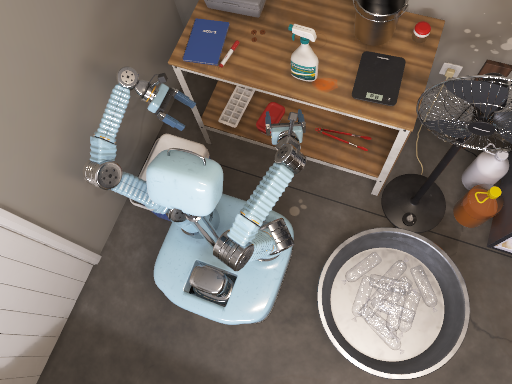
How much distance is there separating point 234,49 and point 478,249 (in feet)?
5.066

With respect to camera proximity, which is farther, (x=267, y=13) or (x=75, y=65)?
(x=267, y=13)

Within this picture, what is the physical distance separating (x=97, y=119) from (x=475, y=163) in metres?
1.802

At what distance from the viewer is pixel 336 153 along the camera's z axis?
2229mm

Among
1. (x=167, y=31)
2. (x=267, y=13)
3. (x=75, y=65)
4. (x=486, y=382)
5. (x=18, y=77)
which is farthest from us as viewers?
(x=167, y=31)

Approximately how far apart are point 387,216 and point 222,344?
106.2 centimetres

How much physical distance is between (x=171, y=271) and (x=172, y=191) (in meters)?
0.769

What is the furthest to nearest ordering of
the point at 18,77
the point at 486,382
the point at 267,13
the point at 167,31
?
the point at 167,31 → the point at 486,382 → the point at 267,13 → the point at 18,77

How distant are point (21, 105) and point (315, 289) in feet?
5.038

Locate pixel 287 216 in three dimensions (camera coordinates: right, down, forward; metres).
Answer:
(0.169, 0.131, 2.393)

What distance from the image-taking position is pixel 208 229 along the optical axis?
4.718 feet

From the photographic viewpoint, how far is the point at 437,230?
2295 mm

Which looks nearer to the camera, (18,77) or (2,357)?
(18,77)

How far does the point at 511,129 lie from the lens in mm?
1412

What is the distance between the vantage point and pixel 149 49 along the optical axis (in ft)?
7.384

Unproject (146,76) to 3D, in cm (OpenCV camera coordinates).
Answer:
(-56.4, -59.5, 230.4)

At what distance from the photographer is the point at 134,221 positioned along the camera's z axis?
246.3 cm

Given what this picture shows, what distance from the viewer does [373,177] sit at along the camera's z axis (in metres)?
2.192

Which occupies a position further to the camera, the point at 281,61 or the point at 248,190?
the point at 248,190

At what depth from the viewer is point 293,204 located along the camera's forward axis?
241.2 cm

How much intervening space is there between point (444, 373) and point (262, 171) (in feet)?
4.391

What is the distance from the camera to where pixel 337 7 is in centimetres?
186.5

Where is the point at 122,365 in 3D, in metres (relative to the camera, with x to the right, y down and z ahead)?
(-0.661, 0.860, 2.215)
